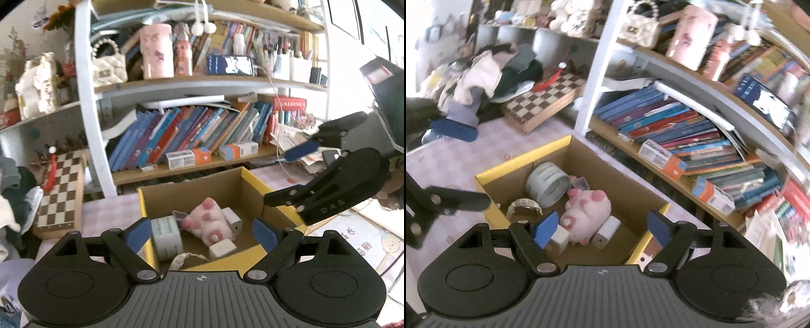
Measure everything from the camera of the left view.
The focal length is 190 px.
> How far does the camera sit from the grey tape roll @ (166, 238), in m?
The grey tape roll @ (166, 238) sits about 0.299 m away.
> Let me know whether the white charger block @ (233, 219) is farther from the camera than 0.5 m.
No
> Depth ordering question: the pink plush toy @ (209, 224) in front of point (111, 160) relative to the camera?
Yes
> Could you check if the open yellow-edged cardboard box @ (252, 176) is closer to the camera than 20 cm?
No
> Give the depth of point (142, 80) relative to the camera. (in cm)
45.3 cm.
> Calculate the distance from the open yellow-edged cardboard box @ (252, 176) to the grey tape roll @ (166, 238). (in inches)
That's roughly 8.4 in.
